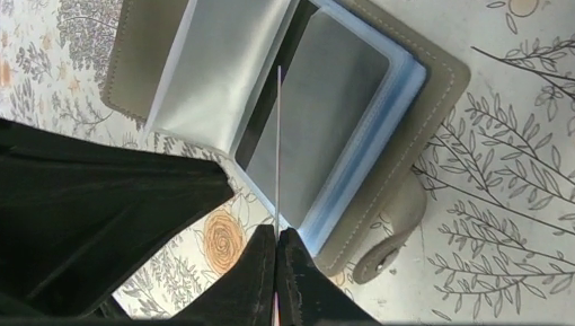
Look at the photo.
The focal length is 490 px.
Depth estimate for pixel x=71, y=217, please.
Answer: ~15.7 centimeters
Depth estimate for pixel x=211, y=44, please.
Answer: ~21.7 centimeters
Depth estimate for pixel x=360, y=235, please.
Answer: ~19.9 centimeters
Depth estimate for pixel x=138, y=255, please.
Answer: ~18.0 centimeters
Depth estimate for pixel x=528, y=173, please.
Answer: ~15.5 centimeters
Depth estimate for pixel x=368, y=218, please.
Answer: ~19.5 centimeters
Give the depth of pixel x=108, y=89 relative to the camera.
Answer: ~24.1 centimeters
